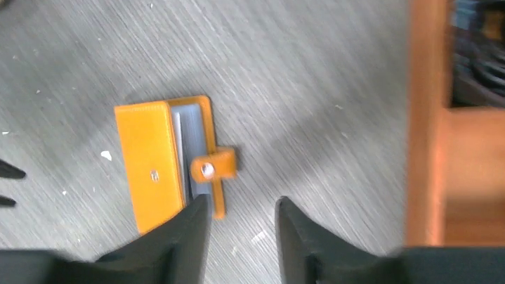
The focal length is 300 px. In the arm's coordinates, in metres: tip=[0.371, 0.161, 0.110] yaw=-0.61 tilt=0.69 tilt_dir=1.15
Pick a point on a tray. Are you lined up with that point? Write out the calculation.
Tray: pixel (427, 133)
Going straight down, the gripper lands at: (262, 162)
Error right in the image ≈ 0.104 m
Error up in the image ≈ 0.030 m
Image right, in the arm's axes = (cos(yaw), sin(yaw)) = (cos(-0.61), sin(-0.61)) = (0.820, -0.573)
Image up, in the arm's axes = (-sin(yaw), cos(yaw)) = (0.573, 0.820)
Move = error right * image right + error up * image up = 0.104 * (0.820, -0.573) + 0.030 * (0.573, 0.820) = (0.102, -0.035) m
Goal = tip + move = (0.371, 0.161) + (0.102, -0.035) = (0.473, 0.126) m
Length of the move = sqrt(0.102^2 + (-0.035)^2) = 0.108 m
Lined up (within 0.02 m)? 0.108 >= 0.02, so no
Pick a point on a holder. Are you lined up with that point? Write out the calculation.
Holder: pixel (164, 165)
Going straight down, the gripper lands at: (262, 162)
Error right in the image ≈ -0.069 m
Error up in the image ≈ 0.003 m
Image right, in the arm's axes = (cos(yaw), sin(yaw)) = (cos(-0.61), sin(-0.61)) = (0.820, -0.573)
Image up, in the arm's axes = (-sin(yaw), cos(yaw)) = (0.573, 0.820)
Move = error right * image right + error up * image up = -0.069 * (0.820, -0.573) + 0.003 * (0.573, 0.820) = (-0.055, 0.042) m
Goal = tip + move = (0.371, 0.161) + (-0.055, 0.042) = (0.316, 0.203) m
Length of the move = sqrt((-0.055)^2 + 0.042^2) = 0.069 m
Lined up (within 0.02 m)? 0.069 >= 0.02, so no
